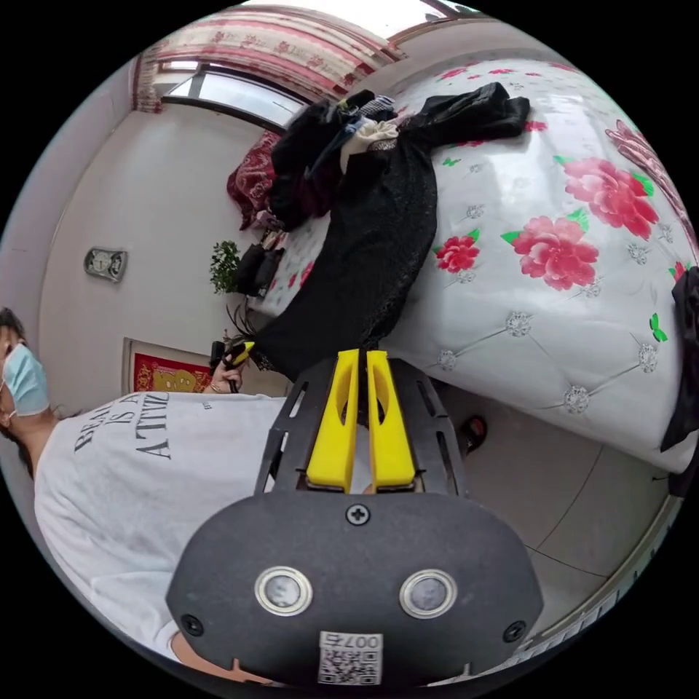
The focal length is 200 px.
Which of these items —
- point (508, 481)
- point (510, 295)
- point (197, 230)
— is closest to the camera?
point (510, 295)

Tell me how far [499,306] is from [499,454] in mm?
935

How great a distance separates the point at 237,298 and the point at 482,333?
211.2cm

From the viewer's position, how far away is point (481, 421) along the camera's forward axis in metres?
0.888

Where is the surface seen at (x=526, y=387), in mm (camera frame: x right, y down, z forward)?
(231, 42, 202)

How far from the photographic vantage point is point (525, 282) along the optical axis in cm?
21.3

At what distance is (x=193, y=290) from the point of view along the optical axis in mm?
1617

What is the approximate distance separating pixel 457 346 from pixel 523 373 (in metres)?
0.107

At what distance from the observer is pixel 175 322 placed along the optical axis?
159.0cm

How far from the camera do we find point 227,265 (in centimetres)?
142.7

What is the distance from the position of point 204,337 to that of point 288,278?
143.9cm

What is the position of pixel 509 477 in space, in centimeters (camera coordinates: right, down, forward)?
(77.9, 58.9, 69.4)

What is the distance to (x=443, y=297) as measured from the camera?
12.40 inches

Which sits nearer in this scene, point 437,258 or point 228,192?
point 437,258

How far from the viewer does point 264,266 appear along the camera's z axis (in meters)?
1.200

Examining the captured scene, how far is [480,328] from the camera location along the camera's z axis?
0.842 feet

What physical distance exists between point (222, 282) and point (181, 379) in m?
1.284

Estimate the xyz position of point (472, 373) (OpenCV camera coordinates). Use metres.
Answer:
(0.184, 0.026, 0.269)

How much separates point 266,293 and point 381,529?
1.443 m

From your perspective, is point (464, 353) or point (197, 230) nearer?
point (464, 353)

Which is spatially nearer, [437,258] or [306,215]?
[437,258]

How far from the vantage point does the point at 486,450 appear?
82.6 cm

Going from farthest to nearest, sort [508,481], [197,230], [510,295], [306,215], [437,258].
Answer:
[197,230], [306,215], [508,481], [437,258], [510,295]
